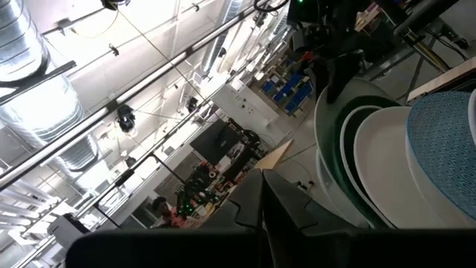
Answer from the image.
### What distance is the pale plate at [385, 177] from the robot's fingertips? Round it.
31 cm

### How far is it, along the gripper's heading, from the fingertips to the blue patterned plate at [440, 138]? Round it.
18 cm

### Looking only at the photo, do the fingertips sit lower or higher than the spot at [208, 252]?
higher

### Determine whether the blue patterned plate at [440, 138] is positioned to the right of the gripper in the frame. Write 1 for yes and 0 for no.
1

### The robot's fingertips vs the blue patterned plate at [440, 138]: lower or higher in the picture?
lower

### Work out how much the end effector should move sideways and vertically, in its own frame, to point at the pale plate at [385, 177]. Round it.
right: 20 cm / down: 12 cm

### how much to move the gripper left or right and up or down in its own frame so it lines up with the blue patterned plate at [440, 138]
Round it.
right: 24 cm / down: 5 cm

